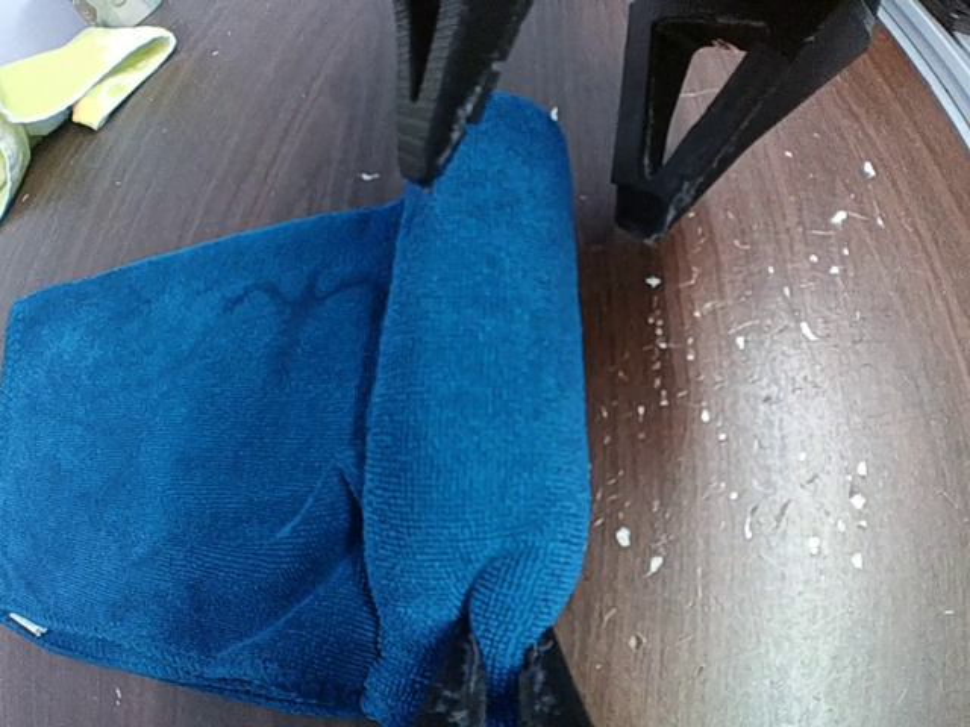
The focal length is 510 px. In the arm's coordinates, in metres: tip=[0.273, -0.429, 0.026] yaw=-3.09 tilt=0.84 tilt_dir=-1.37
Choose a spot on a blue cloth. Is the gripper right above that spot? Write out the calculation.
Blue cloth: at (294, 443)
Where the gripper would land: (514, 636)
Offset right in the picture ≈ -0.054 m
Offset up in the picture ≈ 0.045 m
Picture right, in the arm's axes = (cos(yaw), sin(yaw)) = (cos(-3.09), sin(-3.09)) = (-0.999, -0.052)
Picture up, in the arm's axes = (-sin(yaw), cos(yaw)) = (0.052, -0.999)
Move = offset right · picture right + offset up · picture up = -0.054 · (-0.999, -0.052) + 0.045 · (0.052, -0.999) = (0.056, -0.042) m
Target = tip + move = (0.273, -0.429) + (0.056, -0.042) = (0.329, -0.471) m
Distance to move = √(0.056² + (-0.042)²) = 0.070 m
Lined up (within 0.02 m)? 0.070 ≥ 0.02, so no
